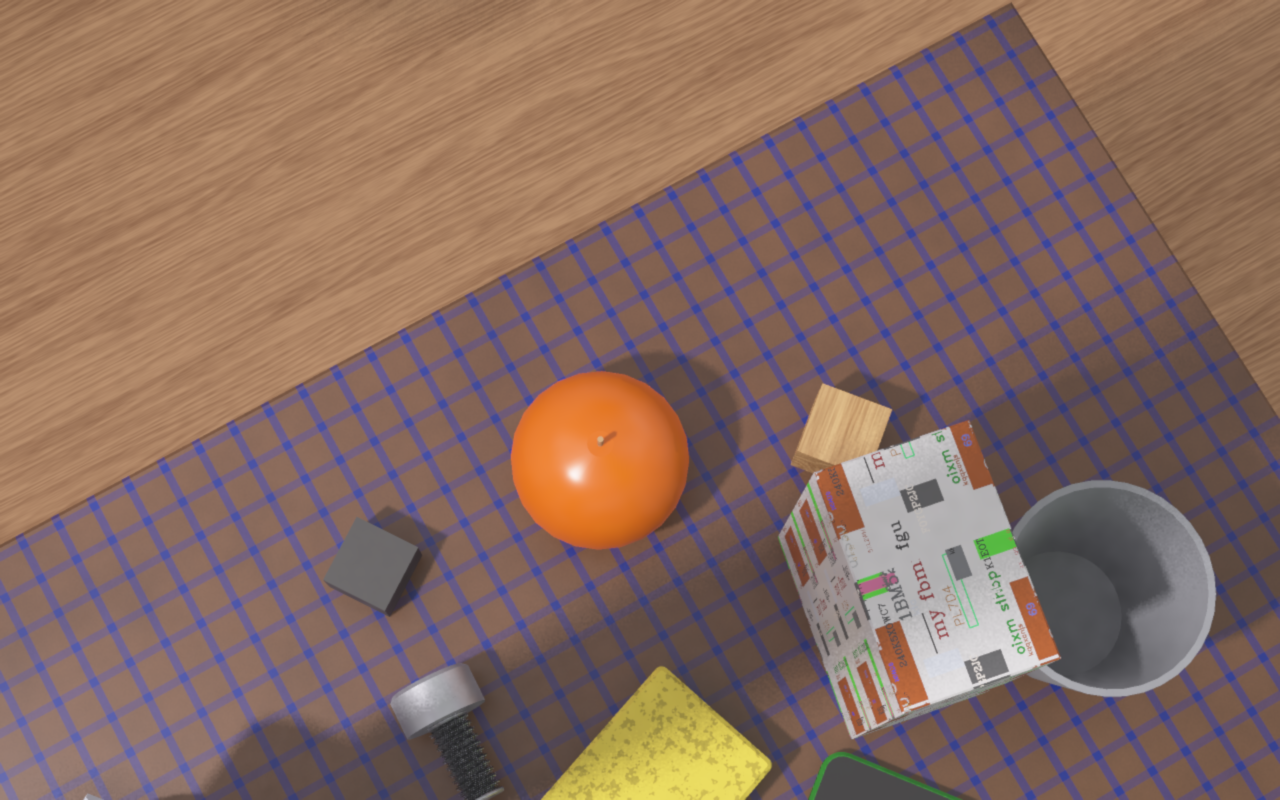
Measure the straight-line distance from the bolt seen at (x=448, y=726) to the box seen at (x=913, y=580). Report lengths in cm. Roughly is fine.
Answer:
Estimated: 24 centimetres.
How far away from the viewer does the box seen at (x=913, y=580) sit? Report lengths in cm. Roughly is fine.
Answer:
Somewhere near 80 centimetres.
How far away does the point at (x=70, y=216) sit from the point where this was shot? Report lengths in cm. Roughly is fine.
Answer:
197 centimetres or so.
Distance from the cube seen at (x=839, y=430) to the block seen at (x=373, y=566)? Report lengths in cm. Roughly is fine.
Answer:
22 centimetres or so.
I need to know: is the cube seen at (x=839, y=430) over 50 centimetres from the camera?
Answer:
yes
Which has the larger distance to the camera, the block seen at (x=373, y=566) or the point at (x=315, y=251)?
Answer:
The point at (x=315, y=251) is further away.
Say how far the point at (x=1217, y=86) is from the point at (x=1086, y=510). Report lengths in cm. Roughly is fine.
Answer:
About 123 centimetres apart.
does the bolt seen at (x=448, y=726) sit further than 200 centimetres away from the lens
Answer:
no
